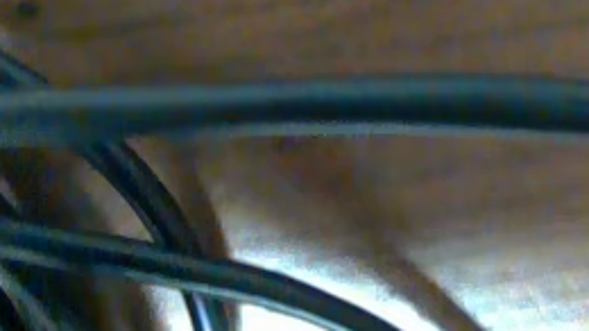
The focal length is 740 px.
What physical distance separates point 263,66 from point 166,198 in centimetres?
2.0

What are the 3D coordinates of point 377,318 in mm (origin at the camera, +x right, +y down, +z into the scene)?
(11, 21, 99)

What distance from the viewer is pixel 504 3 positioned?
0.291ft

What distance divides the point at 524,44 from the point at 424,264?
0.032 meters

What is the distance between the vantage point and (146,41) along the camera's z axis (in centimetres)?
9.3

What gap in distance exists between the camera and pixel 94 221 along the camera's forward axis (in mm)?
100

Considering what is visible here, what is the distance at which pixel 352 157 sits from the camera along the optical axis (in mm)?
95

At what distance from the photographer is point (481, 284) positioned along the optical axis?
0.325ft

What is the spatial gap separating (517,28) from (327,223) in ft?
0.116

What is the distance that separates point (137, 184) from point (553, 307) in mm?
58

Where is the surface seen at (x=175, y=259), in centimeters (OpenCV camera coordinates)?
(-1.4, 1.2, 9.3)

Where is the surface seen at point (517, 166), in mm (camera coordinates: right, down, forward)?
(30, 0, 94)

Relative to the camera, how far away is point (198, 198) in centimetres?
9.8

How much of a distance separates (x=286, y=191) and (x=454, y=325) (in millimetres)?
30

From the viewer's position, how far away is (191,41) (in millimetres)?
93

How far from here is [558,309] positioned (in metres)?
0.099

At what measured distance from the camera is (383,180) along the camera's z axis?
0.315 feet
